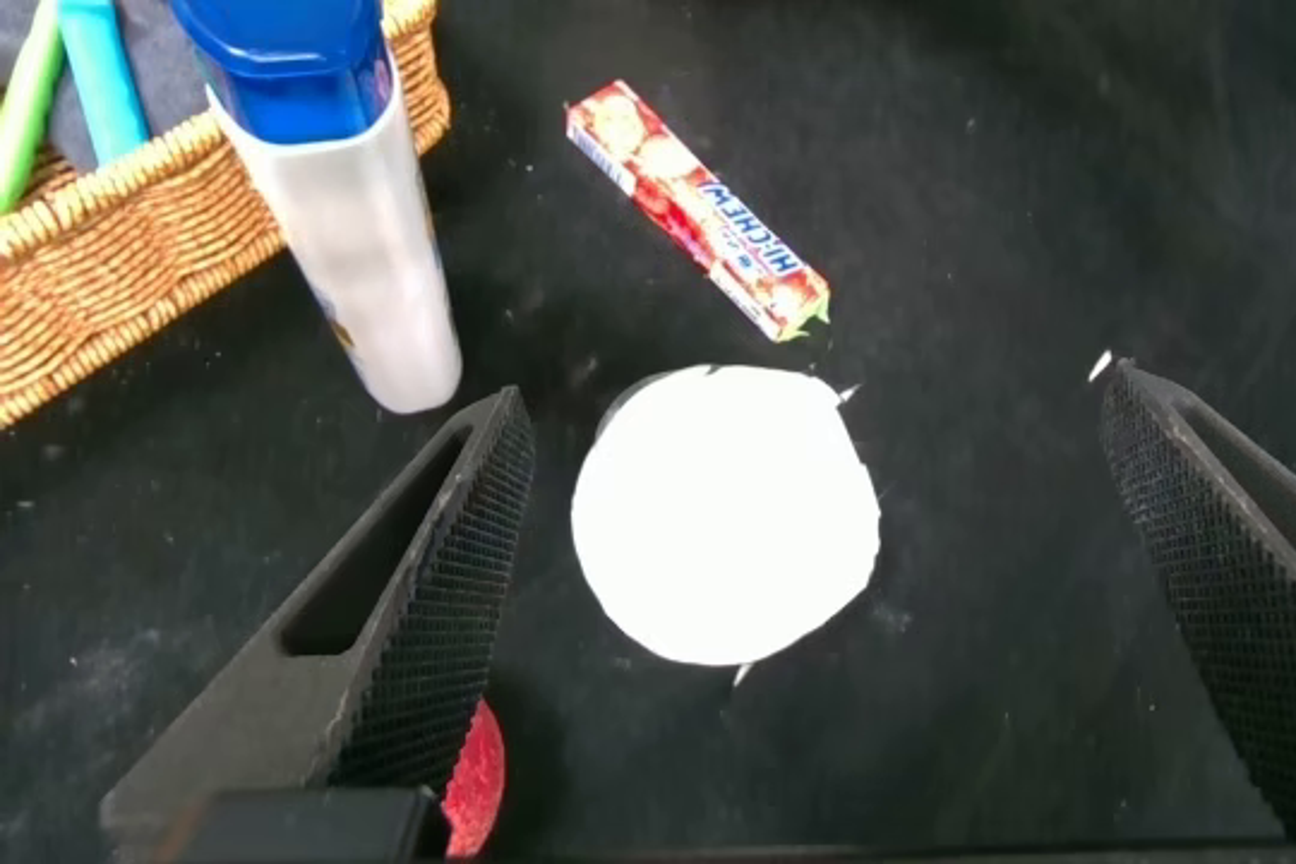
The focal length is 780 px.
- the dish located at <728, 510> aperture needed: 0.103 m
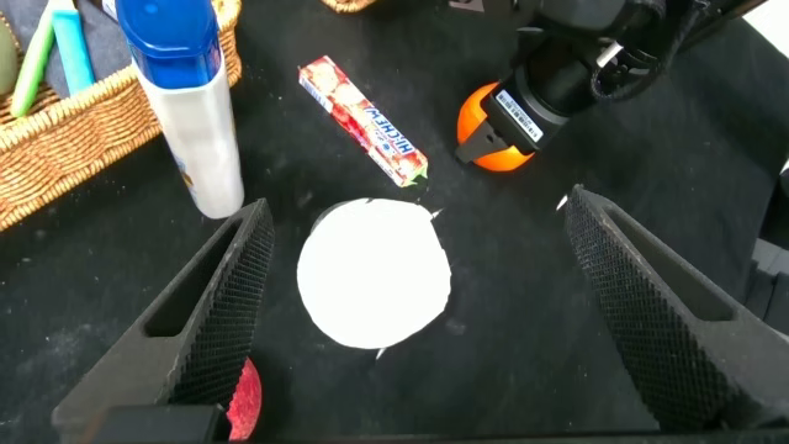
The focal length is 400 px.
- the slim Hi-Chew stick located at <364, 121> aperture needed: 0.030 m
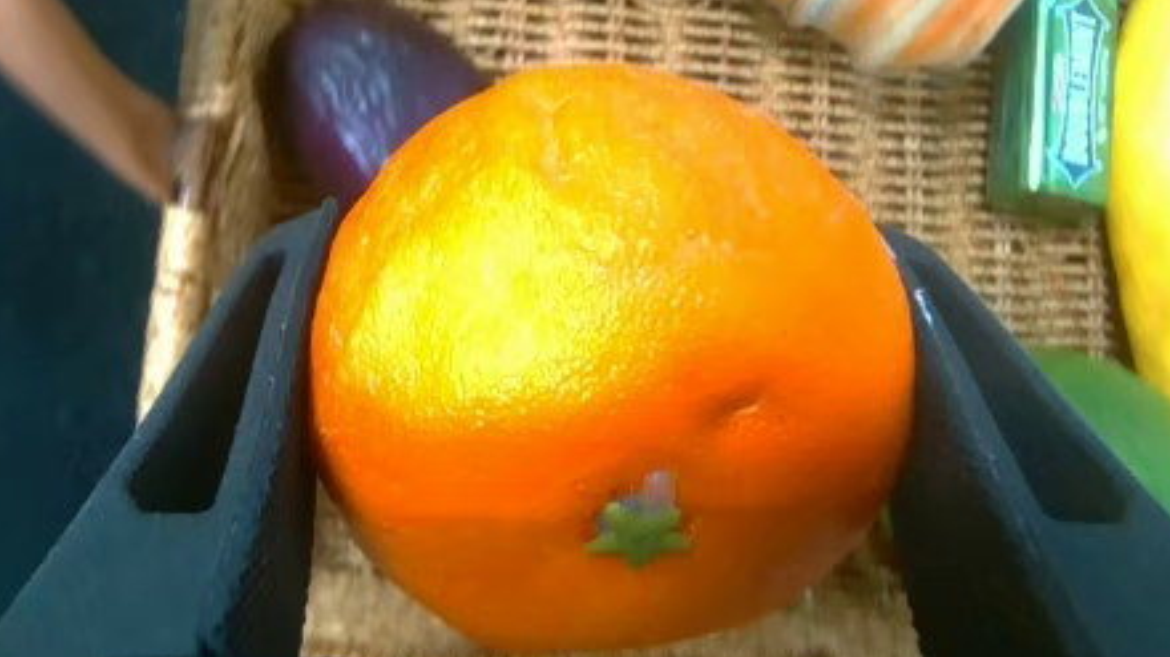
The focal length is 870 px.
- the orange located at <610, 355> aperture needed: 0.067 m
